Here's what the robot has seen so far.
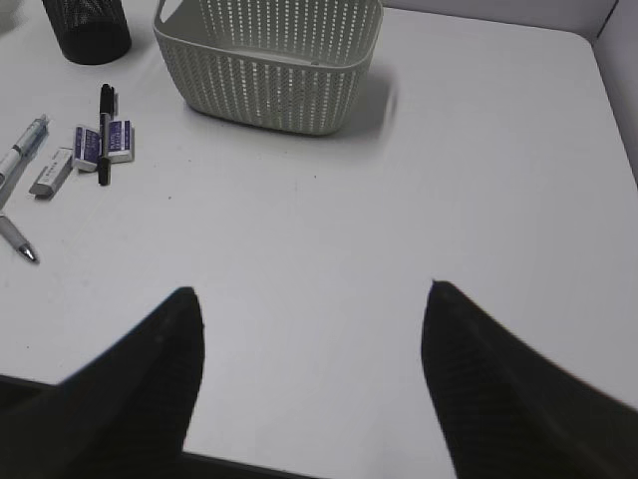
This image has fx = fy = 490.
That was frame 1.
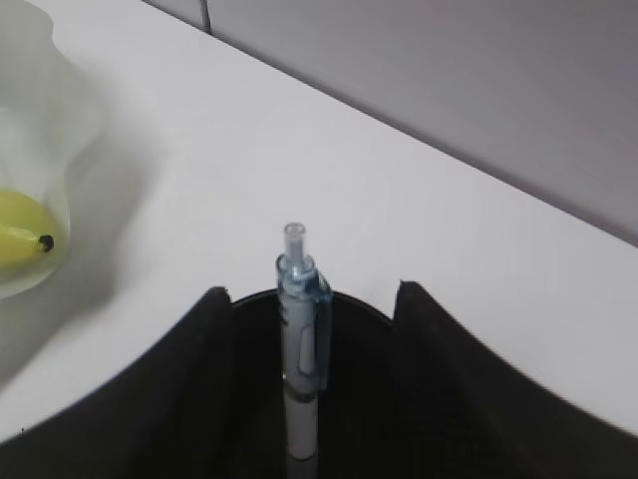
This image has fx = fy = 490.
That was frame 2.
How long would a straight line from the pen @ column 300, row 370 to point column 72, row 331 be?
Around 5 inches.

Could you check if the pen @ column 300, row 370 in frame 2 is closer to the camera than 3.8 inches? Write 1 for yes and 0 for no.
0

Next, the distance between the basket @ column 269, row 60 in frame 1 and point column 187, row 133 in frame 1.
I'd say 5 inches.

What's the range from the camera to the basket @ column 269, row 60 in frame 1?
Looks like 16 inches.

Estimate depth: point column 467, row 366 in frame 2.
Close to 3 inches.

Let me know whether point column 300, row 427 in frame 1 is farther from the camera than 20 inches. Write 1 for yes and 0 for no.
0

